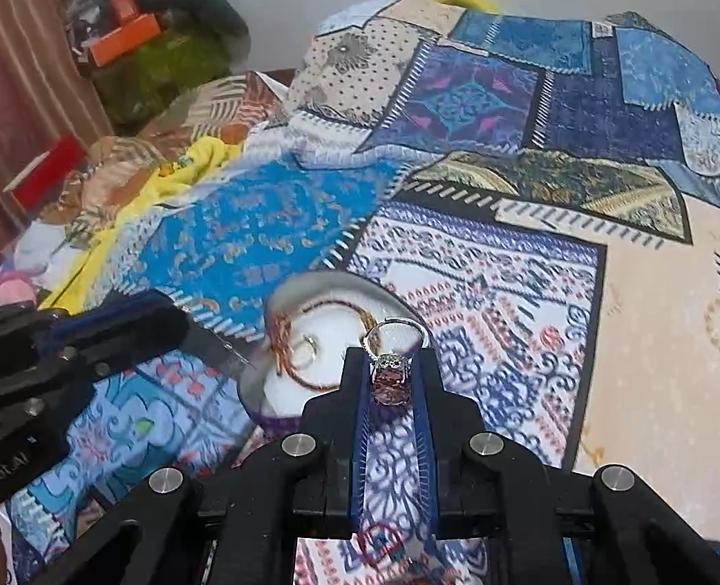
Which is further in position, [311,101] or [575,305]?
[311,101]

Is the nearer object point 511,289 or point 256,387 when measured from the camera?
point 256,387

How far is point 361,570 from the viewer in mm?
162

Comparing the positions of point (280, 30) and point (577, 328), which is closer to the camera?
point (577, 328)

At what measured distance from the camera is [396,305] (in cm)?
22.3

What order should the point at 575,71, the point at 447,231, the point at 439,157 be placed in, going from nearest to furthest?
1. the point at 447,231
2. the point at 439,157
3. the point at 575,71

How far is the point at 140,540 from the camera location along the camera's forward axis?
56 mm

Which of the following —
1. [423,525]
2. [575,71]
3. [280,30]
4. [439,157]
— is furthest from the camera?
[280,30]

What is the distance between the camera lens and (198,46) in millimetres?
1460

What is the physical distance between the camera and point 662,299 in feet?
0.756

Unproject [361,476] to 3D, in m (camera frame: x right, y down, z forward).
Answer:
(0.000, 0.036, 0.078)

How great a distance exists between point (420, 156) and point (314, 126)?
0.619 feet

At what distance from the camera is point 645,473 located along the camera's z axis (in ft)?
0.542

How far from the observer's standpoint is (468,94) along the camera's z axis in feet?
1.746

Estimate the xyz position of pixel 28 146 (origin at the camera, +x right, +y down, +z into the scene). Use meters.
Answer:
(-1.455, -0.590, 1.356)

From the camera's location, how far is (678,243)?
0.258 m

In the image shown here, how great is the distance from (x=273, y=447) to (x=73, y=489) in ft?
0.787

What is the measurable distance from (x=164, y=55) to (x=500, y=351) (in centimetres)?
166.9

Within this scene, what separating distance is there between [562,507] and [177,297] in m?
0.292

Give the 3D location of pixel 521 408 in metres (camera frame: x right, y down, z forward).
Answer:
(0.083, 0.062, 0.206)

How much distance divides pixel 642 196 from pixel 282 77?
0.945 m

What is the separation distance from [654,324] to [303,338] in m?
0.215

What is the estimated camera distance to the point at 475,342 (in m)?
0.242
